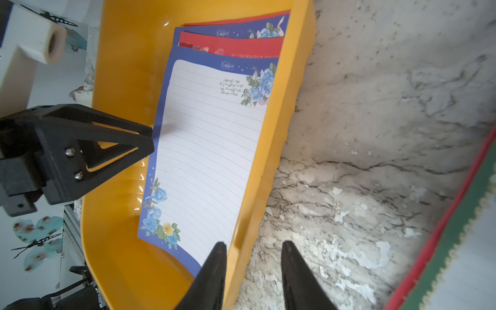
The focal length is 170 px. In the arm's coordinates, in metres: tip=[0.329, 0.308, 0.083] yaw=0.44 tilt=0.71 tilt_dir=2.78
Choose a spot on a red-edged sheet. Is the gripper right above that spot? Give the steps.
Red-edged sheet: pixel (407, 285)
Where the gripper would land: (292, 214)
Gap right in the image ≈ 0.079 m
Gap up in the image ≈ -0.029 m
Image right, in the arm's axes = (cos(yaw), sin(yaw)) = (cos(0.44), sin(0.44)) = (0.905, 0.426)
Image up, in the arm's axes = (-sin(yaw), cos(yaw)) = (-0.426, 0.905)
Move = gap right × image right + gap up × image up = 0.079 × (0.905, 0.426) + (-0.029) × (-0.426, 0.905) = (0.084, 0.007) m
Target = tip + move = (0.329, 0.308) + (0.084, 0.007) = (0.413, 0.315) m
Length of the move = √(0.084² + 0.007²) = 0.084 m
Lined up (within 0.02 m)? 0.084 ≥ 0.02, so no
